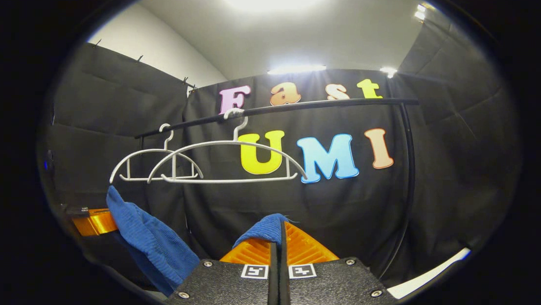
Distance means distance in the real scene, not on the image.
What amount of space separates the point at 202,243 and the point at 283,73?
1.644 m

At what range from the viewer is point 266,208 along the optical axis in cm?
89.1

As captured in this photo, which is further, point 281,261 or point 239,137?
point 239,137

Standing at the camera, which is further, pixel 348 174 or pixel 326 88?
pixel 326 88

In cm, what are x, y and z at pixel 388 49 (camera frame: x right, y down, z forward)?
(191.5, -192.7, 148.4)

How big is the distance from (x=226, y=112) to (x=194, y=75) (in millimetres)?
1862

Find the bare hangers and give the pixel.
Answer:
(219, 161)

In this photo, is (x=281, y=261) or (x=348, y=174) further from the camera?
(x=348, y=174)

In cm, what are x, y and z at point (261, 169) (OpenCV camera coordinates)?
(-6.0, 12.6, 99.9)

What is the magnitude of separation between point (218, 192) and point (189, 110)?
31.38 inches

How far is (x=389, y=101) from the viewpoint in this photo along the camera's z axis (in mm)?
274

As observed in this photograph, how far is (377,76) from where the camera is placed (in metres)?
0.984

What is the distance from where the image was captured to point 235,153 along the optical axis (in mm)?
1056

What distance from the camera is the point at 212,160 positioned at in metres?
1.066

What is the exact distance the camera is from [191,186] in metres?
1.011

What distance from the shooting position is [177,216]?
2.899 feet

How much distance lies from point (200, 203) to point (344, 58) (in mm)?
3024

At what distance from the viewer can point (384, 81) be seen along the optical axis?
961mm
